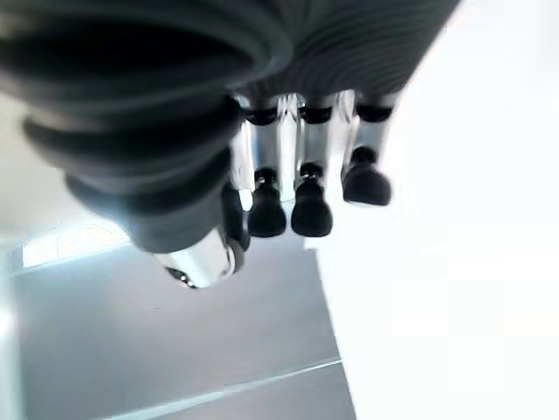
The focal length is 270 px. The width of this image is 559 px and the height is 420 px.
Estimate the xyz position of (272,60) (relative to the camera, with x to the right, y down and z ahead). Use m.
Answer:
(0.001, -0.040, 0.067)

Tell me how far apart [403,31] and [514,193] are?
0.264 m

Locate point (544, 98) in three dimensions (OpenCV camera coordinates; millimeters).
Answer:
(214, -98, 208)

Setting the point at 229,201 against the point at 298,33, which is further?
the point at 229,201

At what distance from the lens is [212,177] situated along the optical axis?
0.226 ft

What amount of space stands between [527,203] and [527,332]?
0.115 meters

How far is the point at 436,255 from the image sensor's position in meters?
0.377

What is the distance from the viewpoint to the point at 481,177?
286 mm

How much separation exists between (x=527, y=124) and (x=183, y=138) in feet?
0.965

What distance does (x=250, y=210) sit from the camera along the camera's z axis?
0.140m

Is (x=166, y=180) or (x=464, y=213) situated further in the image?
(x=464, y=213)

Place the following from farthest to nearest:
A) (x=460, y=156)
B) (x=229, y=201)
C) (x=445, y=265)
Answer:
1. (x=445, y=265)
2. (x=460, y=156)
3. (x=229, y=201)

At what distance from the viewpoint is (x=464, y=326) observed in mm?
339

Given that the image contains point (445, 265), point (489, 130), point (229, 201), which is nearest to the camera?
point (229, 201)

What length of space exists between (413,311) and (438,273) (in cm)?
12.3

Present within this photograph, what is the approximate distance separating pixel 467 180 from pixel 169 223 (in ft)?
1.130

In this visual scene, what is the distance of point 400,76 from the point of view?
85 mm

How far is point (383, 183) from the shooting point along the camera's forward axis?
0.376 ft

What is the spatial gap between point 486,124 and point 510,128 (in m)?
0.028

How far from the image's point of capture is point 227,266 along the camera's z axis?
13.4cm

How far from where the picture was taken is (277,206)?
0.131 m

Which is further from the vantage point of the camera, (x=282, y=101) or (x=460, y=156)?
(x=460, y=156)

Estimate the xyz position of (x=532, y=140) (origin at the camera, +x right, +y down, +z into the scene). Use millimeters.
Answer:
(218, -70, 224)
